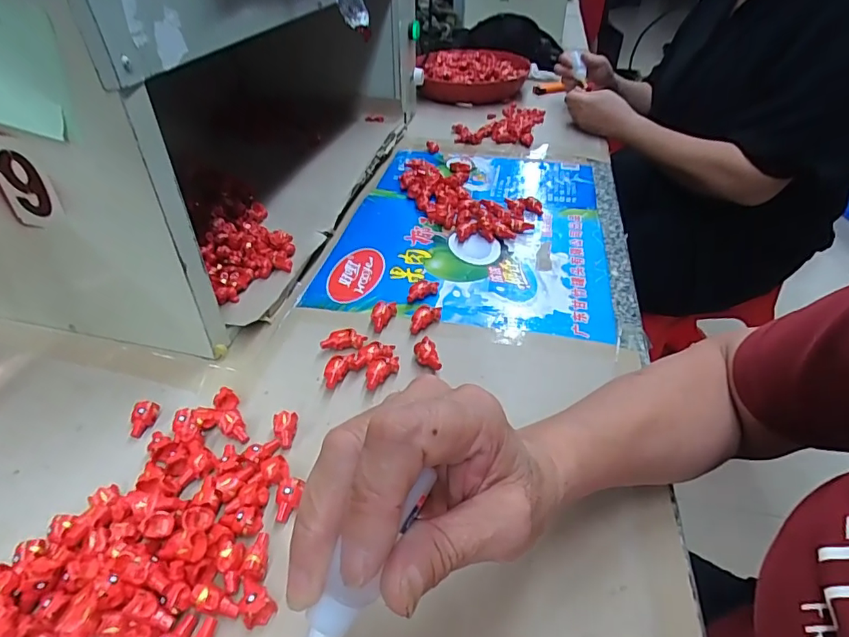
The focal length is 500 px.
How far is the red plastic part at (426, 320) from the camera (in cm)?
44.9
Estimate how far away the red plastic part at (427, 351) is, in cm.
40.9
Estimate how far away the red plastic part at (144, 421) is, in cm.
36.8
